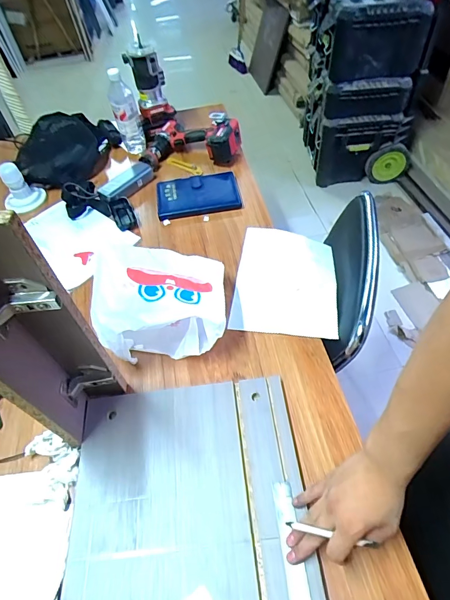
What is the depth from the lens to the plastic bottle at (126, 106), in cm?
104.0
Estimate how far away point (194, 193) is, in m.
0.951
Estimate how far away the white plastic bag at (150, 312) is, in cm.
68.4
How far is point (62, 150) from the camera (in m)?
1.034
